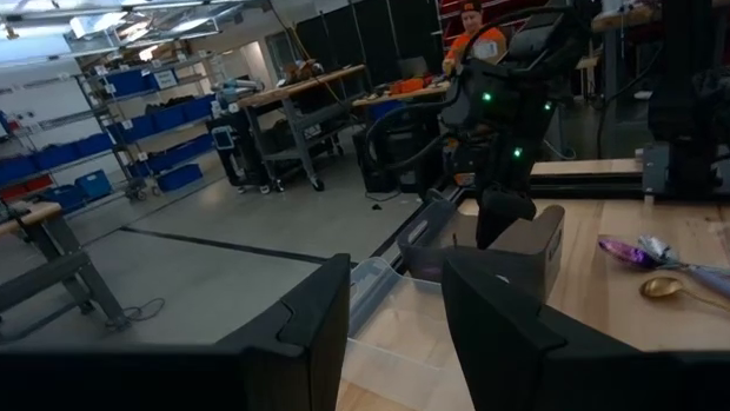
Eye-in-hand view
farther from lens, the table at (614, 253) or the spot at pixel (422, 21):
spot at pixel (422, 21)
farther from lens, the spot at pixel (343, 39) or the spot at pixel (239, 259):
spot at pixel (343, 39)
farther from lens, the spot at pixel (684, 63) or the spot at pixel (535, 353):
spot at pixel (684, 63)
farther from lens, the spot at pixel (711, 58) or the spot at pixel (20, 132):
spot at pixel (20, 132)
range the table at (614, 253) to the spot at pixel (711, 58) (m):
0.31
